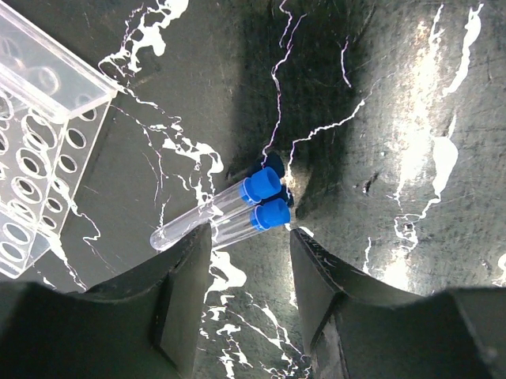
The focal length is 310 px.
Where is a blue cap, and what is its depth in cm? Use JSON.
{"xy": [271, 215], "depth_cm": 14.4}
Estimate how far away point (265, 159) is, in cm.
14.0
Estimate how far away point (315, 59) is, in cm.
11.3
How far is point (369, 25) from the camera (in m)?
0.103
